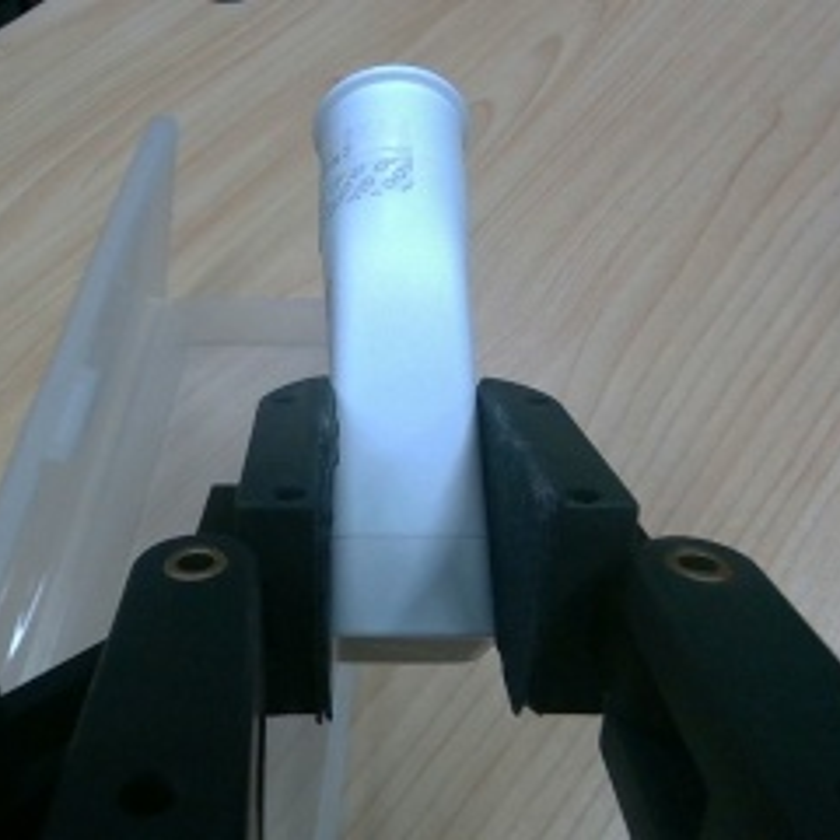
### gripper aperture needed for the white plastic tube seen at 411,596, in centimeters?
1.9 cm

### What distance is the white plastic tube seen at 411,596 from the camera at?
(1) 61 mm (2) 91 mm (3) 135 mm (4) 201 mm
(2) 91 mm

